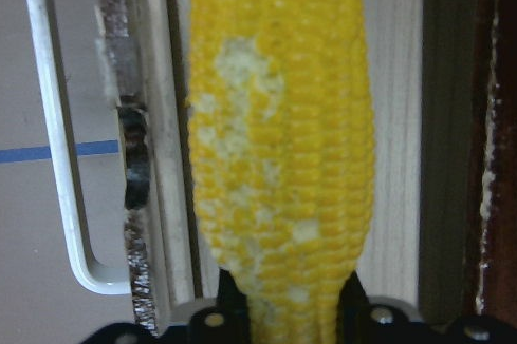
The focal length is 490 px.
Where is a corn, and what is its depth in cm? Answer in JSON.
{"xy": [280, 125], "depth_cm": 11.2}
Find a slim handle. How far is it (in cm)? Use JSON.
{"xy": [105, 279], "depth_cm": 23.0}
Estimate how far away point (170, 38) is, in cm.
21.4
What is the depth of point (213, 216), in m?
0.123
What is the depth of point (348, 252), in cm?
12.4
